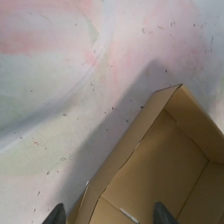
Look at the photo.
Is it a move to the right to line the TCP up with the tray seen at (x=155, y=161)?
Yes
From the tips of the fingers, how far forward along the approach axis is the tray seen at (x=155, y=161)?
0.112 metres
